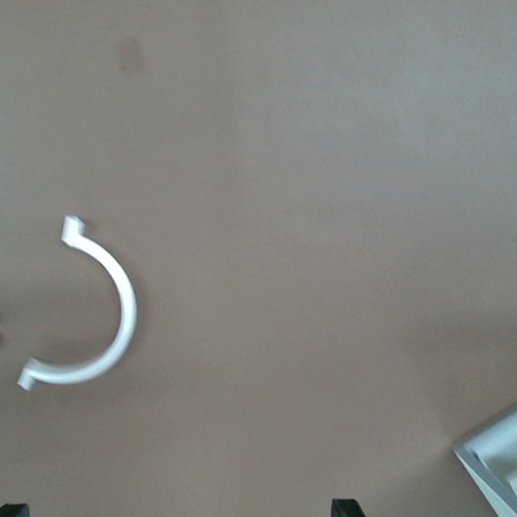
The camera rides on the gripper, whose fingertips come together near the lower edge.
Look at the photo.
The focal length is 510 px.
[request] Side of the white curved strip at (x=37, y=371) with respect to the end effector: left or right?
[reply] Left.
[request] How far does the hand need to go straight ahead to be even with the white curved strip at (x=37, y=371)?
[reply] Roughly 40.1 centimeters.
